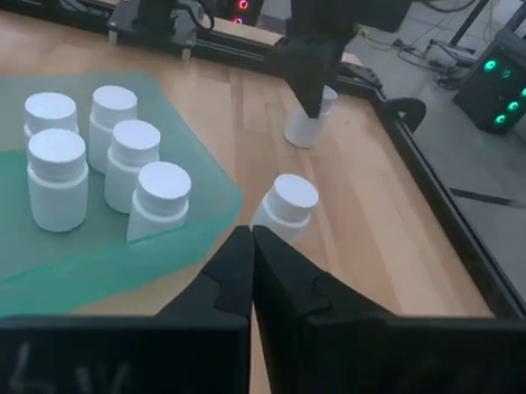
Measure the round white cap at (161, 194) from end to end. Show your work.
Actual span ≈ 3.8 cm
Endpoints: (158, 214), (168, 162)
Span in pixels = √((168 − 158)² + (214 − 162)²) = 53 px
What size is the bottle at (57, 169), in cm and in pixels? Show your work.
Actual span ≈ 7.8 cm
Endpoints: (57, 129), (57, 232)
Span in pixels = 232 − 129 = 103 px
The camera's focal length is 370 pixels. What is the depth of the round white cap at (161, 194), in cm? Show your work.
Distance from the camera = focal length × actual span / span in pixels = 370 × 3.8 / 53 = 26.5 cm
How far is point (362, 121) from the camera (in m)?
0.552
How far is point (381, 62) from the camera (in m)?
3.572
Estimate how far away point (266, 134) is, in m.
0.455
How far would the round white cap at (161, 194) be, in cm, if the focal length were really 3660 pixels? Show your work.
Distance from the camera = focal length × actual span / span in pixels = 3660 × 3.8 / 53 = 262.4 cm
